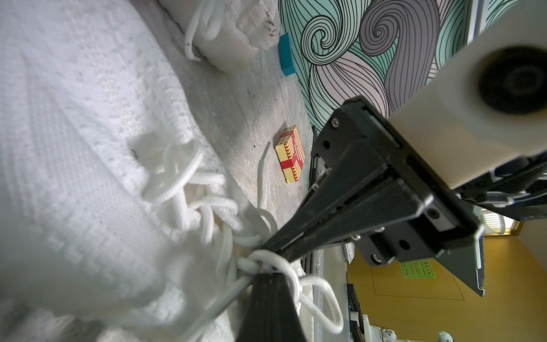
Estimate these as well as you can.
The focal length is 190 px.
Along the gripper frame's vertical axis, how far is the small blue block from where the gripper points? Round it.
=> 11 cm up
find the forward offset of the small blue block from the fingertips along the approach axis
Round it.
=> 42 cm
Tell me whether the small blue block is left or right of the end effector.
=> right
